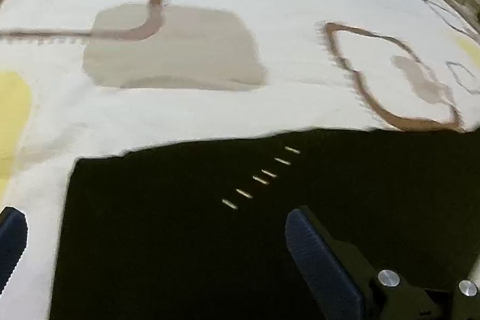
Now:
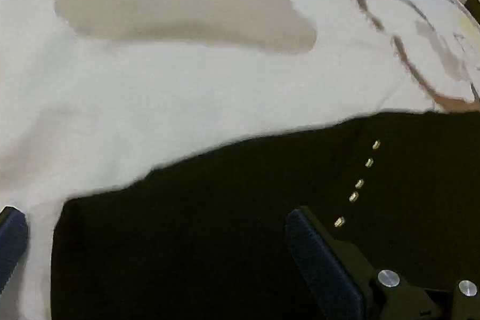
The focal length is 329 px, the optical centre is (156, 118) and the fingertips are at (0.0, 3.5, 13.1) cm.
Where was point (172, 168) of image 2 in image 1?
[137, 152]
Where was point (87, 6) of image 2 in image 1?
[103, 66]
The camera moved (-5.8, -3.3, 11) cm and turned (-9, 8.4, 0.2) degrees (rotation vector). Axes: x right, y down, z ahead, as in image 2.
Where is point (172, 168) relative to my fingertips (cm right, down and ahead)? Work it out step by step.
Same point in image 1: (137, 152)
Lens distortion: small
Corrected for the turn = (137, 152) rotated by (9, -8.4, -0.2) degrees = (88, 100)
Disparity in x = 88 - 172 = -84 px
Pixels from centre = 88 - 156 = -68 px
Depth = (focal length * move right - pixels from centre * move ahead) / disparity = (329 * (-5.8) - (-68) * 11) / (-84) = (-1908.2 - (-748)) / (-84) = -1160.2 / (-84) = 13.8 cm
Right of the camera = (x - centre x) * depth / focal length = (172 - 156) * 13.8 / 329 = 0.7 cm
Down from the camera = (y - centre y) * depth / focal length = (168 - 118) * 13.8 / 329 = 2.1 cm
From the fingertips = (right, down, depth) - fingertips = (0.7, 2.1, 13.8) - (0.0, 3.5, 13.1) = (0.7, -1.4, 0.7) cm
Between the fingers? maybe
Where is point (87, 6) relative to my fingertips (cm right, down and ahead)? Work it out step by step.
Same point in image 1: (103, 66)
Lens distortion: small
Corrected for the turn = (103, 66) rotated by (9, -8.4, -0.2) degrees = (48, 8)
Disparity in x = 48 - 87 = -39 px
Pixels from centre = 48 - 156 = -108 px
Depth = (focal length * move right - pixels from centre * move ahead) / disparity = (329 * (-5.8) - (-108) * 11) / (-39) = (-1908.2 - (-1188)) / (-39) = -720.2 / (-39) = 18.5 cm
Right of the camera: about -4.2 cm
Down from the camera: about -6.7 cm
From the fingertips = (right, down, depth) - fingertips = (-4.2, -6.7, 18.5) - (0.0, 3.5, 13.1) = (-4.2, -10.2, 5.4) cm
Between the fingers? no
